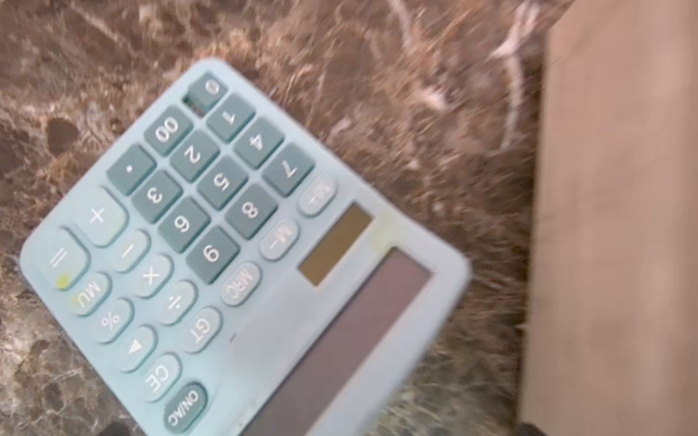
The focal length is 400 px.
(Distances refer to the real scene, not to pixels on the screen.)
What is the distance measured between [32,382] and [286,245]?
0.412 feet

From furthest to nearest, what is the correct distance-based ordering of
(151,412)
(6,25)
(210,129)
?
(6,25) > (210,129) > (151,412)

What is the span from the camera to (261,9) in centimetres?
19.2

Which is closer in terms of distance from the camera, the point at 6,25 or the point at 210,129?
the point at 210,129

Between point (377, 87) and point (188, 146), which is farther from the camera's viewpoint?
point (377, 87)

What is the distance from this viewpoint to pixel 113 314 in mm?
138

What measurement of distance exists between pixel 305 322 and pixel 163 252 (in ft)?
0.19

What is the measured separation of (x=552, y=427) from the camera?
0.15 meters

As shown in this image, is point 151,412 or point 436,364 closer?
point 151,412

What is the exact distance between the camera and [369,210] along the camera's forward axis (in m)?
0.14

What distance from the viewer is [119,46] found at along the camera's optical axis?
7.24 inches

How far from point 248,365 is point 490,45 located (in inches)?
6.85

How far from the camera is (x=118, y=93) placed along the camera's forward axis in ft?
0.59

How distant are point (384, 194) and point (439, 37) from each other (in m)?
0.08

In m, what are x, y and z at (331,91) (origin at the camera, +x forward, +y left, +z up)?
(0.187, 0.009, 0.056)

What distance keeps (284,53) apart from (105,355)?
0.470 ft

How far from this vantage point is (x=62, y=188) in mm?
171

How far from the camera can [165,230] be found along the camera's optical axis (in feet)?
0.47

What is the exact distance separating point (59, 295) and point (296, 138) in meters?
0.10

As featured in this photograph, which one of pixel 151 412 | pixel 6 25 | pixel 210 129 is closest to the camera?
pixel 151 412

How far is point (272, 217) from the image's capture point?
0.475ft

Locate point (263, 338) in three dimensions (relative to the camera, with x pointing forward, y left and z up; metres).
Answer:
(0.135, 0.030, -0.039)

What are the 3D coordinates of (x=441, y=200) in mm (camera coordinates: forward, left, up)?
(183, -41, 7)
